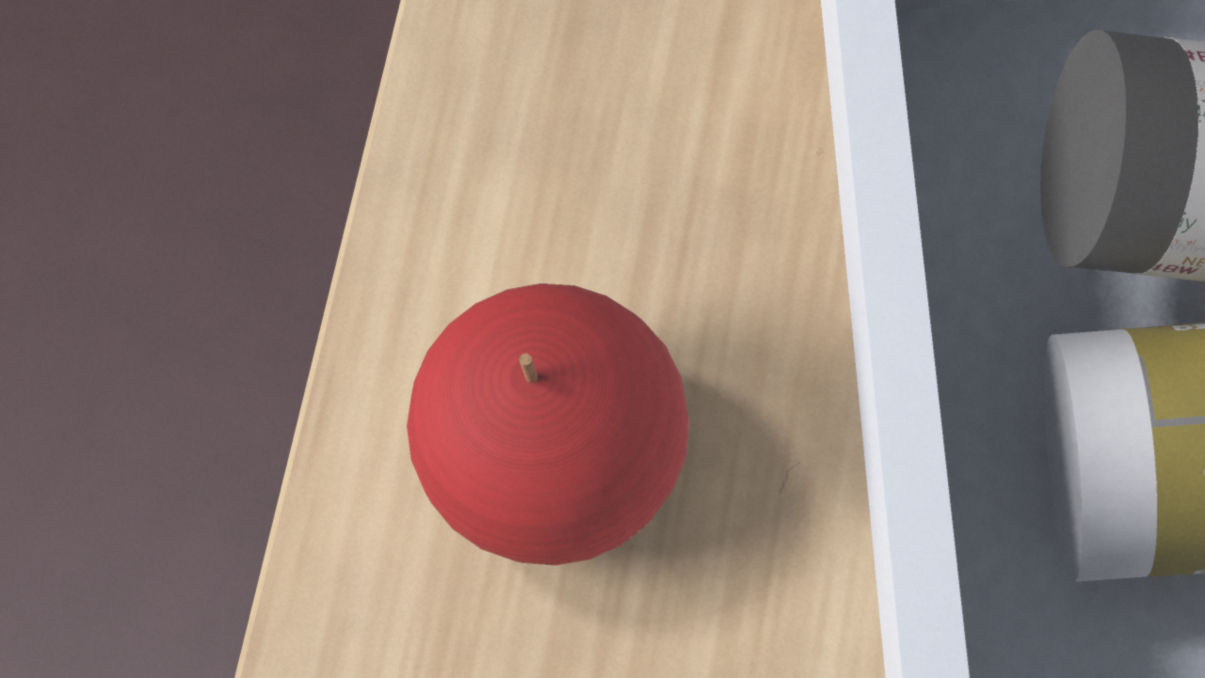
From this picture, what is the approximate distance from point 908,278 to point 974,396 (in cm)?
7.4

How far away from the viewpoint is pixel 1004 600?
1.604ft

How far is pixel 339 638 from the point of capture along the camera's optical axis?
504 millimetres

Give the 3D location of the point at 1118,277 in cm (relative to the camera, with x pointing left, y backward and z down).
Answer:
(-12.0, -51.5, -1.4)

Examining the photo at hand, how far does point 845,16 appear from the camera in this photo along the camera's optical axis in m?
0.466

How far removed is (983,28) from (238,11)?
1016mm

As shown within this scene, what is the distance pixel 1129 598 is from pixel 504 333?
150 mm

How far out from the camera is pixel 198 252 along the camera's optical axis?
1.424m

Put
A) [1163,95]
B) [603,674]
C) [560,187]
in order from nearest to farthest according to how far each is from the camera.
[1163,95]
[603,674]
[560,187]

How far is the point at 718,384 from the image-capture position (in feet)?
1.699

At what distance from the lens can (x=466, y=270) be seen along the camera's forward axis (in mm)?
536

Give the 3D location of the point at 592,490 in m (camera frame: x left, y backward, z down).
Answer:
(0.002, -0.462, 0.032)

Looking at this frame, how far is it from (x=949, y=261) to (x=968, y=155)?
28mm

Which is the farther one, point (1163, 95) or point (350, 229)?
point (350, 229)

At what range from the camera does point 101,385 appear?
4.579 feet

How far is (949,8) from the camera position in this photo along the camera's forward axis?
54.6cm

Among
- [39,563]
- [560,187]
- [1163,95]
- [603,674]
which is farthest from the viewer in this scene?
[39,563]

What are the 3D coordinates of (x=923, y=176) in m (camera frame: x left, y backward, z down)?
(-0.077, -0.530, -0.039)

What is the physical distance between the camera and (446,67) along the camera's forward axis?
558 mm

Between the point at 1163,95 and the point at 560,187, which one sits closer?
the point at 1163,95

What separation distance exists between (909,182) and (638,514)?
0.300ft

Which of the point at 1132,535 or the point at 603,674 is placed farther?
the point at 603,674
